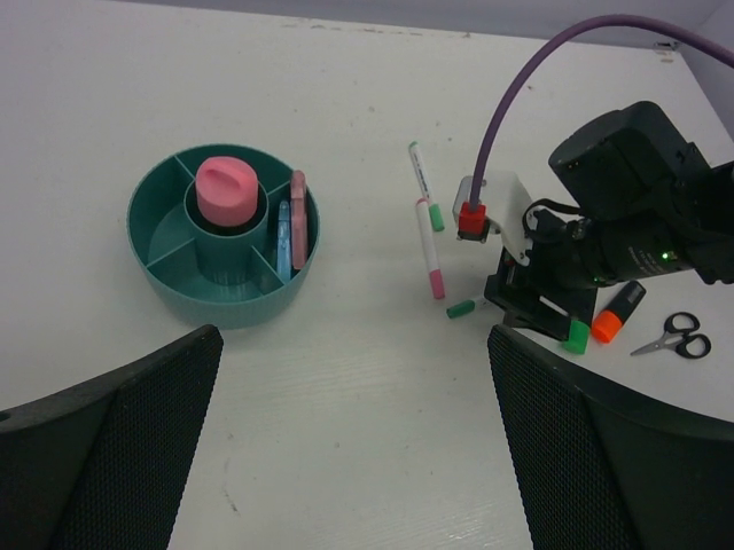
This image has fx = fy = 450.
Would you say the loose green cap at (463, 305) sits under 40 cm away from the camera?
no
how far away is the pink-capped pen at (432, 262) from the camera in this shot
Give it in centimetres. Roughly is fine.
49 cm.
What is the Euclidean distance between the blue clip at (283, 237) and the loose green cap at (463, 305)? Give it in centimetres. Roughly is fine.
Roughly 21 cm in a straight line.
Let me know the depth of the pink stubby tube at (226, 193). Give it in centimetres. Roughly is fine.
About 30 cm from the camera.
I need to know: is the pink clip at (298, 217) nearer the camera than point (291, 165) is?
yes
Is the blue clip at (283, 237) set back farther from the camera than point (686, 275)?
no
